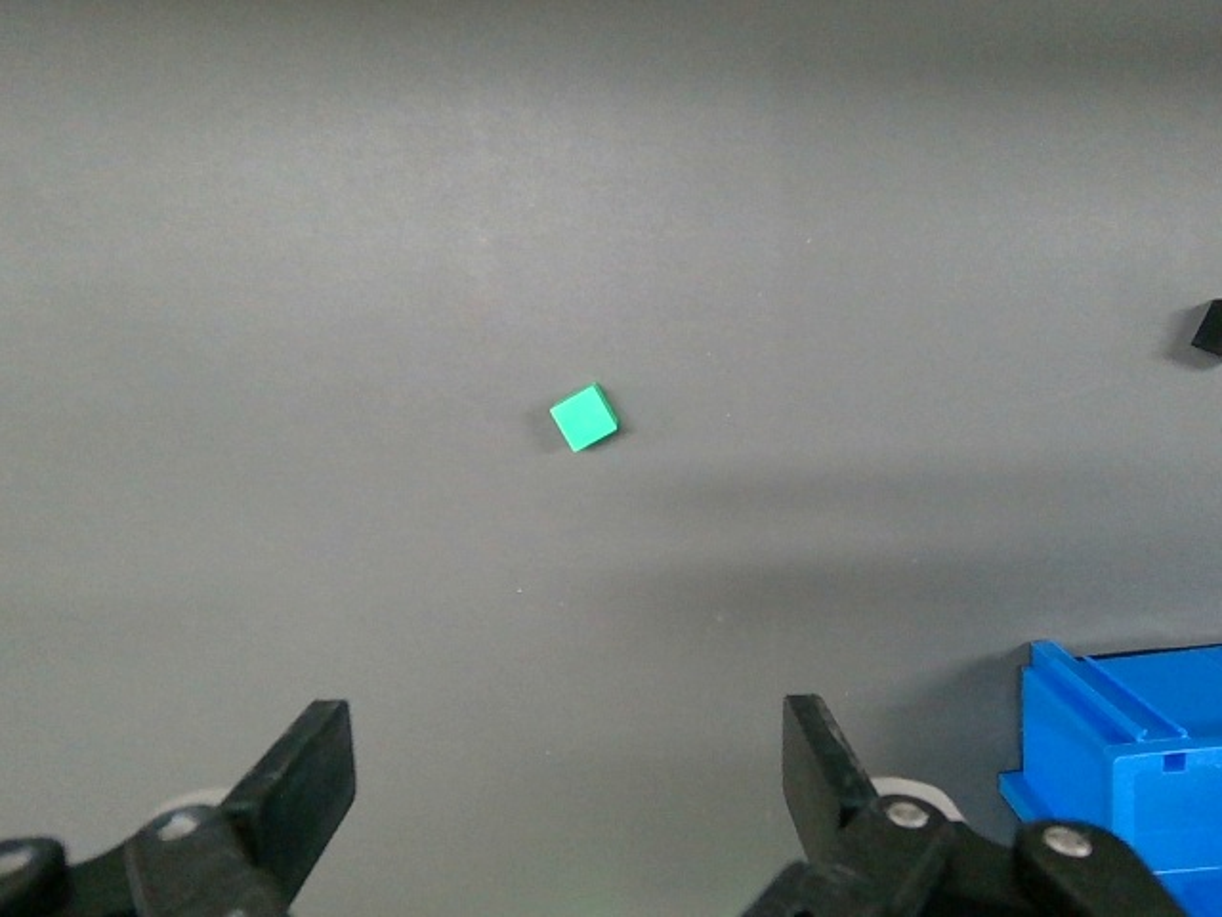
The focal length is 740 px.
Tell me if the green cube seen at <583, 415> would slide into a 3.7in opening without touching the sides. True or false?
True.

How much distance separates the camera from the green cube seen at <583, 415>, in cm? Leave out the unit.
52.9

